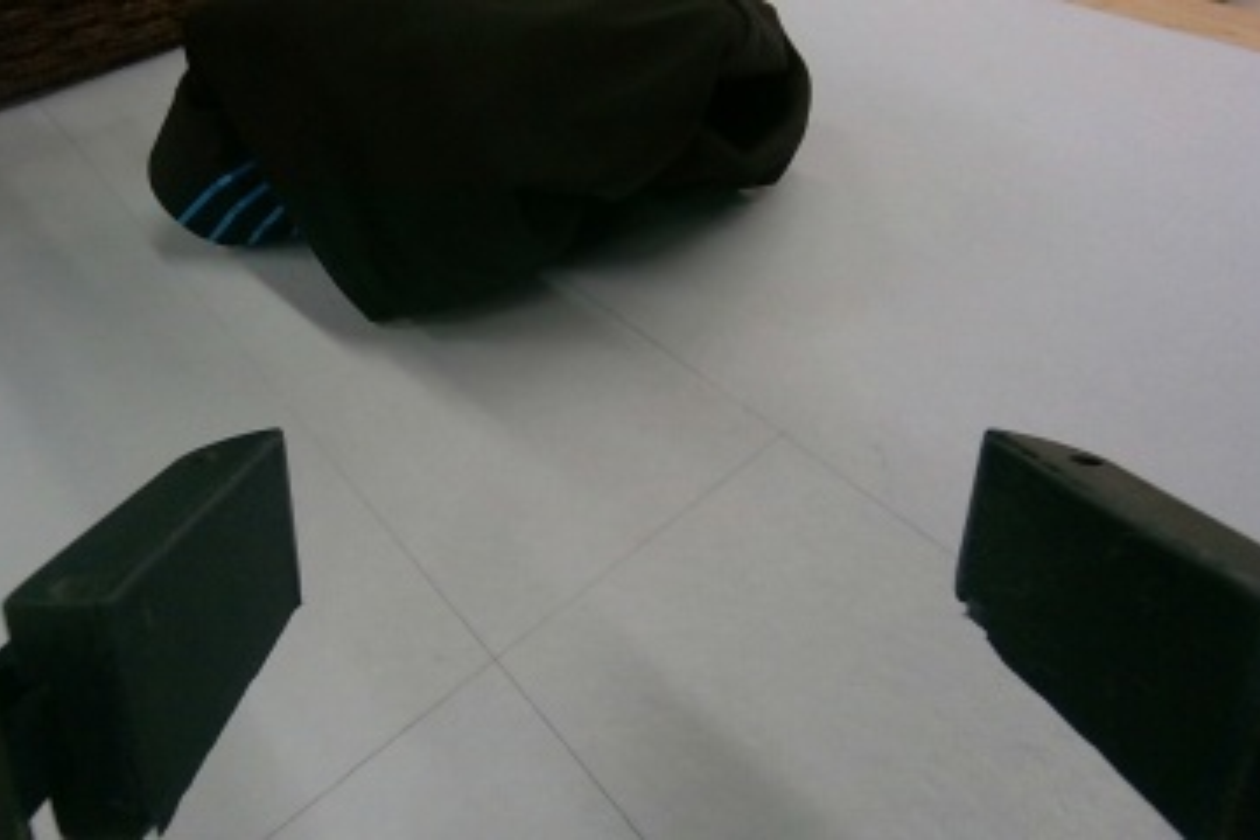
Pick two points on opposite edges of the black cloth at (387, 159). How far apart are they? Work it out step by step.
Actual size: about 20.7 cm
Edge pixels: (152, 159), (789, 159)
Size in pixels = 789 - 152 = 637 px
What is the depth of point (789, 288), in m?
0.24
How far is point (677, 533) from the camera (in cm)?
18.5
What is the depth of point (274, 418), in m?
0.22
